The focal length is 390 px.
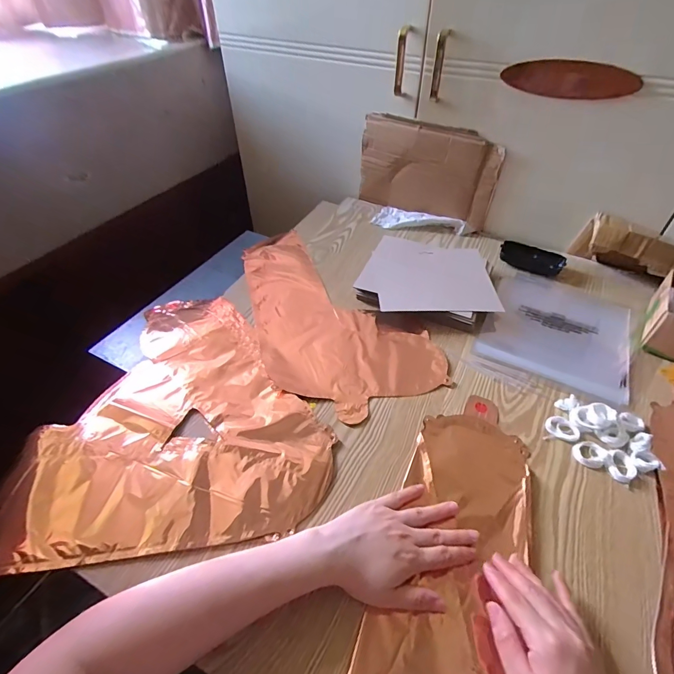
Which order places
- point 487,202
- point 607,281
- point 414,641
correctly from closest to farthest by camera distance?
point 414,641 → point 607,281 → point 487,202

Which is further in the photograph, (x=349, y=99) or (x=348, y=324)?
(x=349, y=99)

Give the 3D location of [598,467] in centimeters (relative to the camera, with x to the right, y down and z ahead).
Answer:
(30.4, 15.2, 45.0)

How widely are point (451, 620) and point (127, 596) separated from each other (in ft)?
0.92

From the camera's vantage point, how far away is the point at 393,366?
55.5 centimetres

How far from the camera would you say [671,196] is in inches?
25.53

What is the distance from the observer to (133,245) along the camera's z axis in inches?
36.63

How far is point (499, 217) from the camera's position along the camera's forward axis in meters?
0.79

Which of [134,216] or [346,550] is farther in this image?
[134,216]

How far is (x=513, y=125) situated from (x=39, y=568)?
0.90 meters

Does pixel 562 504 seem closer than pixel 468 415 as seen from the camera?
Yes

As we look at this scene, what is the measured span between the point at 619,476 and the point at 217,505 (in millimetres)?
451

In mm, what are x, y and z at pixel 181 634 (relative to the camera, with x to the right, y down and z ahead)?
(-119, 229, 297)

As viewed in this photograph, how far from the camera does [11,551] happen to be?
0.41 m

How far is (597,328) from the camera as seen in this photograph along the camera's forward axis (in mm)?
602

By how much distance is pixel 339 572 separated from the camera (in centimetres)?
34.2

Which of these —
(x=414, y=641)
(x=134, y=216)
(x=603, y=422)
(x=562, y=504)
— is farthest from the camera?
(x=134, y=216)

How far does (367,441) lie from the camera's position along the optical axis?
47.4 cm

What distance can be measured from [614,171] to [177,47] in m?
1.13

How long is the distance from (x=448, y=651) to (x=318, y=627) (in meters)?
0.11

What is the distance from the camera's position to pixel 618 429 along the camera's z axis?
18.55 inches

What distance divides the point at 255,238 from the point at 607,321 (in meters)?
0.69

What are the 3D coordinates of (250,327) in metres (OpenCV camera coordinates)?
(-0.137, -0.015, 0.612)
